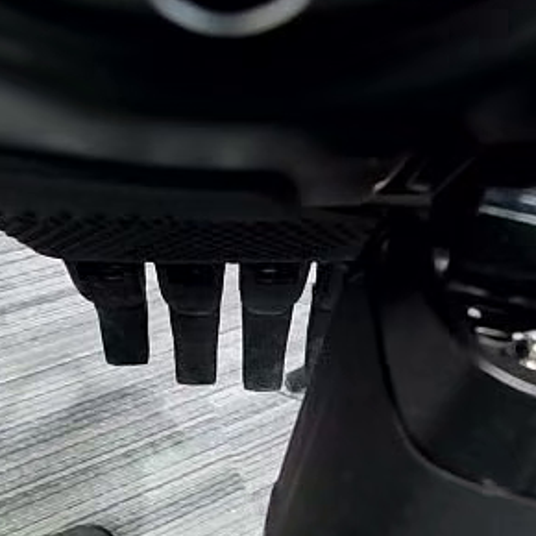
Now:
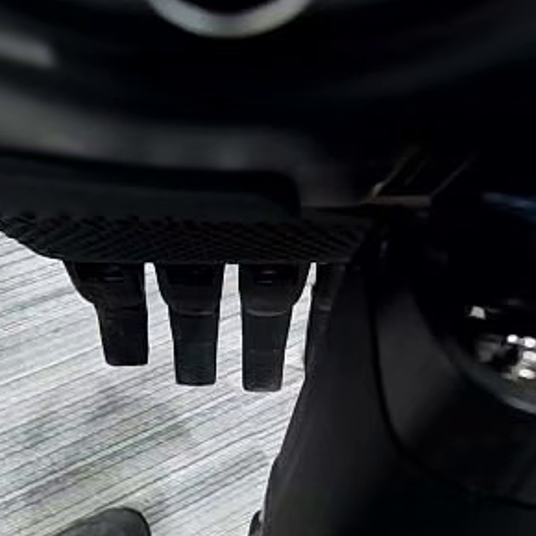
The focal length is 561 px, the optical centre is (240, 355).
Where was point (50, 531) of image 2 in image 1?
out of view
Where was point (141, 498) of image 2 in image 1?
[112, 516]
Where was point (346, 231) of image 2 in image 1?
on the gripper
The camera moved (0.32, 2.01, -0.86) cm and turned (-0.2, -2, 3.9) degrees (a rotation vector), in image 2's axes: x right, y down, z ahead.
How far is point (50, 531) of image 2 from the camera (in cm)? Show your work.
Same point in image 1: out of view, so can't triangulate
Depth ≈ 53.4 cm
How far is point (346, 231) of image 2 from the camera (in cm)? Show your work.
Same point in image 1: it moves with the camera, so can't triangulate
Depth ≈ 7.9 cm
